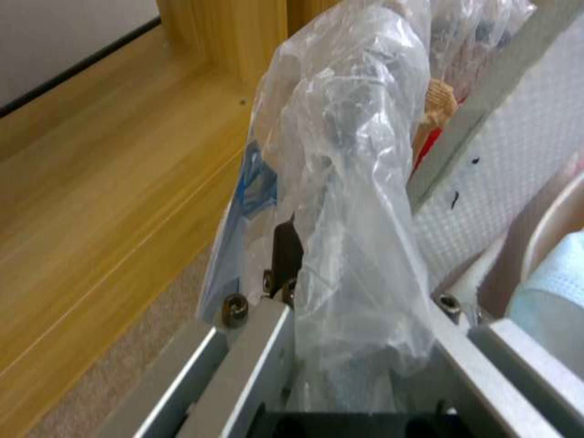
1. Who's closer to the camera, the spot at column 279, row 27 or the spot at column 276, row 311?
The spot at column 276, row 311.
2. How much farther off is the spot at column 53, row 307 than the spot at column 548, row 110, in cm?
24.1 cm.
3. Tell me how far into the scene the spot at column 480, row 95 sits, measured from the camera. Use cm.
10.7 cm.
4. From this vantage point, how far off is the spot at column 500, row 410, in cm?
6.2 cm.
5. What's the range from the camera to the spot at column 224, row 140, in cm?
47.0 cm.
